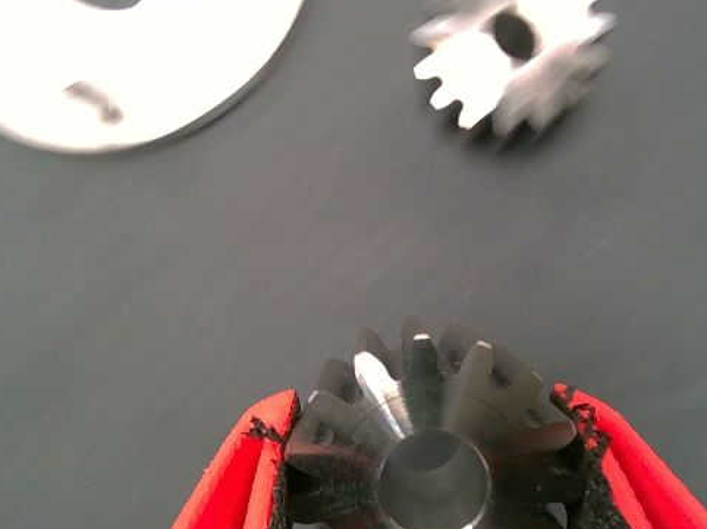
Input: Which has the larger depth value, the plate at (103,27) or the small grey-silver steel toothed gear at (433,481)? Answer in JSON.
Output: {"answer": "plate"}
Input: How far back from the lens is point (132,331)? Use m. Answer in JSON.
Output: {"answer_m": 0.193}
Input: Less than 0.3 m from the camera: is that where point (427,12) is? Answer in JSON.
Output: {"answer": true}
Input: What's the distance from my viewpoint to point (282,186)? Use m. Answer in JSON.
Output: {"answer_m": 0.188}
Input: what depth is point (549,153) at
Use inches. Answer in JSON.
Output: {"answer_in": 6.9}
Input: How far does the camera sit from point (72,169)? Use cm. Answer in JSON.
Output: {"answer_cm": 19.7}
